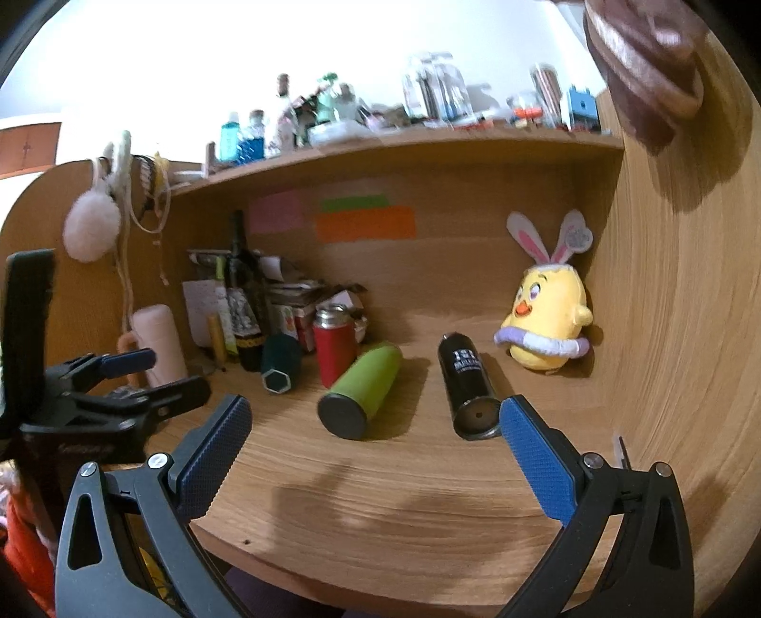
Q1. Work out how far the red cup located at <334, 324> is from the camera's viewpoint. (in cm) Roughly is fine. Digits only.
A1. 41

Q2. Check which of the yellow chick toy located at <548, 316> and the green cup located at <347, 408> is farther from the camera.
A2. yellow chick toy

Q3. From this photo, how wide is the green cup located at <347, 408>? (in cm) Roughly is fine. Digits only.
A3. 6

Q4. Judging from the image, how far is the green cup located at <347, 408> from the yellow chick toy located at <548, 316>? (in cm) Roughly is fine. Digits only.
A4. 31

